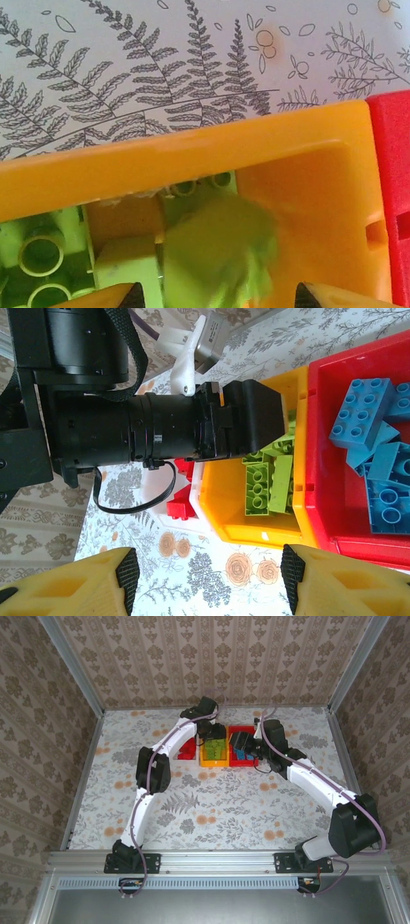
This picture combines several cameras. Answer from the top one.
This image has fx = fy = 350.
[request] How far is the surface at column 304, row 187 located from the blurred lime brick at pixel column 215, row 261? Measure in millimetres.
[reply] 38 mm
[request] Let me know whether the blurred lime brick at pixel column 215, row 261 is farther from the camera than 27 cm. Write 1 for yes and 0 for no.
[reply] 0
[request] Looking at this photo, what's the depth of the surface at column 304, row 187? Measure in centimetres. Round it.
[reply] 10 cm
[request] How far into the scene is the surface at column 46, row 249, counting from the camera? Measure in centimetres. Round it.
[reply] 12 cm
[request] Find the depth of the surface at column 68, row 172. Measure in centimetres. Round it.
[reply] 6 cm
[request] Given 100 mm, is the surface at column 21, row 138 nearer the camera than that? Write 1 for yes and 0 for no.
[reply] 0
